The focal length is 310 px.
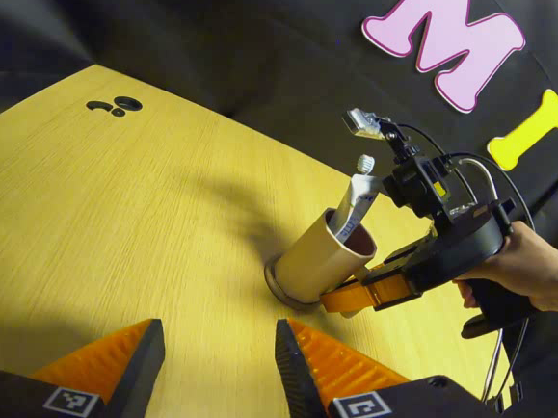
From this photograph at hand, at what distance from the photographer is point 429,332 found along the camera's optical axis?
0.444 metres

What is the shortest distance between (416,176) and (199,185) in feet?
0.917

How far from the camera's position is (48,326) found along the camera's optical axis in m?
0.168

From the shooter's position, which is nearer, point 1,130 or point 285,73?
point 1,130

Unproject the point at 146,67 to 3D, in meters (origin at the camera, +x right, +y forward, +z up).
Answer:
(-0.261, 0.524, 0.327)

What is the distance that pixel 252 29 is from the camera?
46.9 centimetres

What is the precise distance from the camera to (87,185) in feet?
0.953

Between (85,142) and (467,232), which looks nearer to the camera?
(467,232)

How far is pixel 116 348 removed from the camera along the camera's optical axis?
4.15 inches

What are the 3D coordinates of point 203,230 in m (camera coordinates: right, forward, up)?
(-0.087, 0.351, -0.029)

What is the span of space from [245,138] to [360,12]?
1.213 feet

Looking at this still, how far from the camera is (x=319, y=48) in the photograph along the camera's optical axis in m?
0.504

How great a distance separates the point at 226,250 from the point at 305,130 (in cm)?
43.0

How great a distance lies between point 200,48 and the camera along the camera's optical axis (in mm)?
498

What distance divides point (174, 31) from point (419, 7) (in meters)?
0.471

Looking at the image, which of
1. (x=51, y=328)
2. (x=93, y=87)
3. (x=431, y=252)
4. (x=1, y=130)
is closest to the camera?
(x=51, y=328)

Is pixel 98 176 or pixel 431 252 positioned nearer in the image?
pixel 431 252

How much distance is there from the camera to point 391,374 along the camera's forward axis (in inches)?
3.88

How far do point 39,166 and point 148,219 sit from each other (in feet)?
0.477

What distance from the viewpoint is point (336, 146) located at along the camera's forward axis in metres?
0.709

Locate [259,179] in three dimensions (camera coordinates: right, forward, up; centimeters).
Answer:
(-3.2, 51.8, 5.6)

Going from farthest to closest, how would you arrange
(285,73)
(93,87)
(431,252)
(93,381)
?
(285,73) → (93,87) → (431,252) → (93,381)

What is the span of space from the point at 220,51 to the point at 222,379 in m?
0.582
